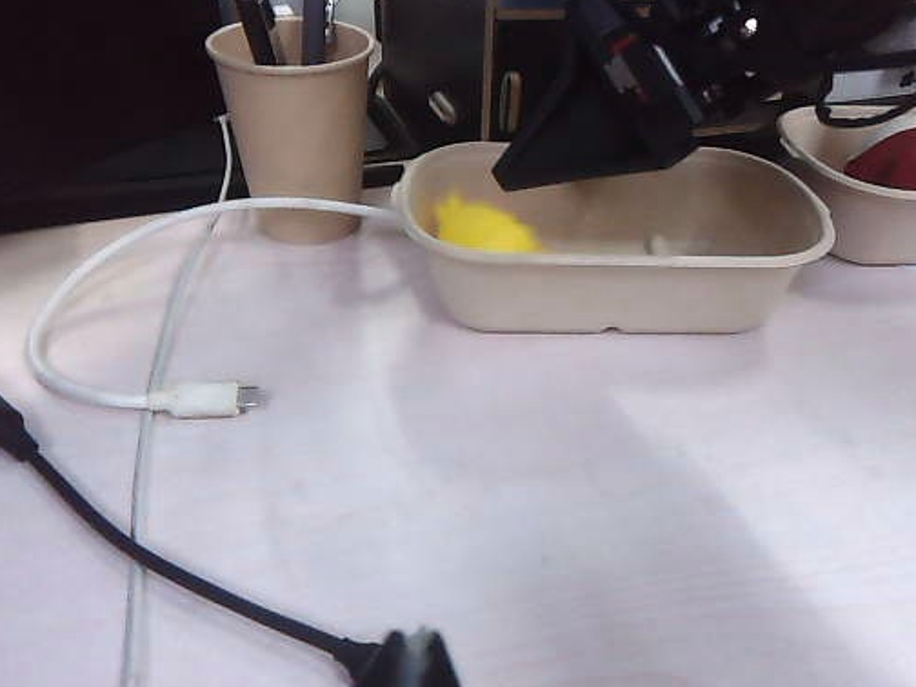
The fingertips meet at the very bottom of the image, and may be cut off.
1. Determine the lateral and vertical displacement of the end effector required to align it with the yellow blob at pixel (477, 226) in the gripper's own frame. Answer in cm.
left 0.4 cm, down 6.7 cm
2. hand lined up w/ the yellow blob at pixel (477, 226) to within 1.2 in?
no
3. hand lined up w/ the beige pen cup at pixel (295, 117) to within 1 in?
no
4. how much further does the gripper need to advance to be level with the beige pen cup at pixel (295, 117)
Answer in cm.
roughly 29.8 cm
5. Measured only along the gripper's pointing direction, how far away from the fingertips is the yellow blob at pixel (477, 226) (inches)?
roughly 11.8 in
